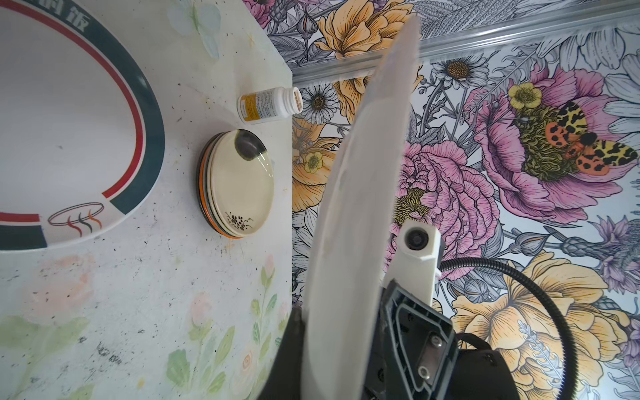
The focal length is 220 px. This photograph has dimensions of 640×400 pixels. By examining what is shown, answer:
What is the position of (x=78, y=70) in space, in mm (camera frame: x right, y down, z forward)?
(-197, -97, 189)

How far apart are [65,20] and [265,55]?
0.367 meters

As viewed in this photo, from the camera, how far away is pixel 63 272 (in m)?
0.179

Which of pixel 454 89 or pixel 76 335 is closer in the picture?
pixel 76 335

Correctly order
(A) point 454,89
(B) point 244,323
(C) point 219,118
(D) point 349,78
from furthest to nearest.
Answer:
(D) point 349,78 > (A) point 454,89 > (B) point 244,323 > (C) point 219,118

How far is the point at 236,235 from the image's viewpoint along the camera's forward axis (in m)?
0.321

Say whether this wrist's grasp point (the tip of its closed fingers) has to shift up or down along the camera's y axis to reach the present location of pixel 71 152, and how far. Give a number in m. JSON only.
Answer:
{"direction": "up", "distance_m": 0.081}

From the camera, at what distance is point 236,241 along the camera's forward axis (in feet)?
1.256

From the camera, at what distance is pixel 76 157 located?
18.7 cm

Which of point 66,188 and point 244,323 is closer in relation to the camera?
point 66,188

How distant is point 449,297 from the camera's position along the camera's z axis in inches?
21.44

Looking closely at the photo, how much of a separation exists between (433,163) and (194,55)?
546mm

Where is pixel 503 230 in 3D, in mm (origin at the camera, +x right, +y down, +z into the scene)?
(441, 81, 515)

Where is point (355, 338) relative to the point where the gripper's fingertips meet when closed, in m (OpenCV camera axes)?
(0.012, -0.016, -0.037)

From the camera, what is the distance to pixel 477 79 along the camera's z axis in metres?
0.543

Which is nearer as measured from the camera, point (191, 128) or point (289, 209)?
point (191, 128)

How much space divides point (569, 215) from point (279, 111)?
2.087 ft

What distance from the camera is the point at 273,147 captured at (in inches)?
20.28

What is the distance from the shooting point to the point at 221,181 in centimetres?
31.5

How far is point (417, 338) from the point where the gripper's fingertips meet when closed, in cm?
10.7

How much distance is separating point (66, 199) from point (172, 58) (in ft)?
0.621

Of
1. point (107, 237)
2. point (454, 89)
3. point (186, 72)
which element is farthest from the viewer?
point (454, 89)

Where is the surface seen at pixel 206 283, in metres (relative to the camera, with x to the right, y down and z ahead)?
(-0.149, 0.120, 0.319)

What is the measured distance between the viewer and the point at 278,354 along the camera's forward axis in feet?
0.234

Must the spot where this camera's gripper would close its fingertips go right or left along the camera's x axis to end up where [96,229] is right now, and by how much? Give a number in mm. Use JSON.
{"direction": "left", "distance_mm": 176}

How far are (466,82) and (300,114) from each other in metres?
0.438

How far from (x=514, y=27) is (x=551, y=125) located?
0.722 feet
